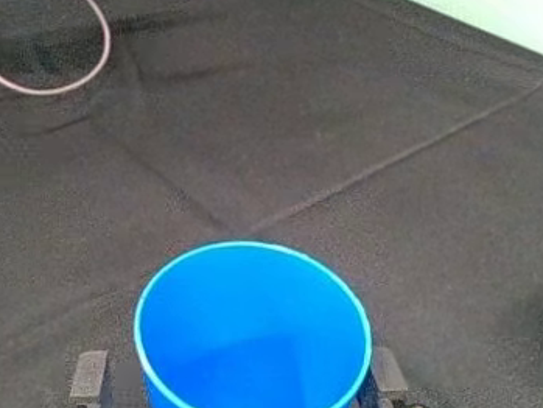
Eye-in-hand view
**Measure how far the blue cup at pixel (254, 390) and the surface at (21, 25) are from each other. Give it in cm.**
About 39.2 cm.

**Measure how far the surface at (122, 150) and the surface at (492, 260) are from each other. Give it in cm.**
About 21.2 cm.

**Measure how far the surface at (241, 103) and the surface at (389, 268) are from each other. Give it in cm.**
About 16.7 cm.

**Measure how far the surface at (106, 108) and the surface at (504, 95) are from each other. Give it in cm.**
About 28.5 cm.

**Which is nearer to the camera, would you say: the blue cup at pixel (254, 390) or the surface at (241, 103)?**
The blue cup at pixel (254, 390).

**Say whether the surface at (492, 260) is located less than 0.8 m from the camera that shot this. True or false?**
True.

